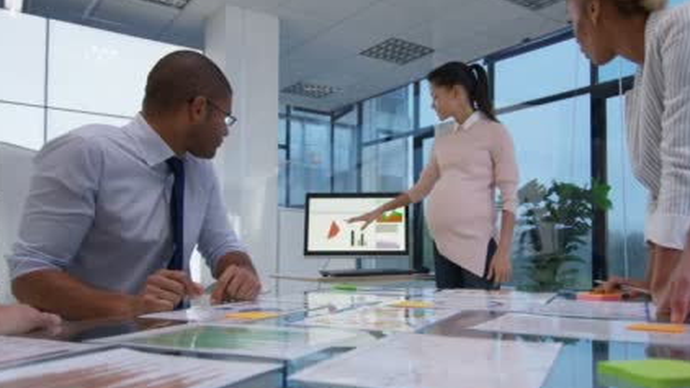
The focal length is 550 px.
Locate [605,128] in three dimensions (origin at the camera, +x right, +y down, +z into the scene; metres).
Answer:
(2.07, -0.52, 4.30)

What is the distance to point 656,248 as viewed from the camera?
1.15m

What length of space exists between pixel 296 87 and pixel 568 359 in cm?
615

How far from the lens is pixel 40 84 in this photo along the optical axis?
13.7 feet

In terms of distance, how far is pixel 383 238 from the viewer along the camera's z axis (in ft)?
11.8

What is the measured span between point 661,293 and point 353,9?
394 centimetres

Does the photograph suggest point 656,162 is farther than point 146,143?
No

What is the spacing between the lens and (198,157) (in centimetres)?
179

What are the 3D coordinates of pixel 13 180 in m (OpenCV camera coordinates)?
(-0.91, -0.03, 1.60)

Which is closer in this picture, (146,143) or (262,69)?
(146,143)

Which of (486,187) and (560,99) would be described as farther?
(560,99)

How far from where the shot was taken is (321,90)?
21.7 feet

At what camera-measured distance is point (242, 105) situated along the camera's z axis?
4.72 metres

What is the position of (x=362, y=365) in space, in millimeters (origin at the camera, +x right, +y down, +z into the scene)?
(17, 170, 540)

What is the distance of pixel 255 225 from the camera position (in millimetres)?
4644

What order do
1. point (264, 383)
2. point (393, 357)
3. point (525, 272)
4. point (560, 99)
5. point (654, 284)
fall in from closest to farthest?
point (264, 383), point (393, 357), point (654, 284), point (525, 272), point (560, 99)

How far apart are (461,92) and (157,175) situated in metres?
1.37

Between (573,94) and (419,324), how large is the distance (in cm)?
423

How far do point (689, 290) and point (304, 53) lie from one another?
5072mm

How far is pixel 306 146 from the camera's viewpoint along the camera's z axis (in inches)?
285

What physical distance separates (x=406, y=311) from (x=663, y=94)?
2.44 feet

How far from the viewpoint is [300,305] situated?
1.21m

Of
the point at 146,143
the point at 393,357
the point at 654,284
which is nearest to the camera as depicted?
the point at 393,357
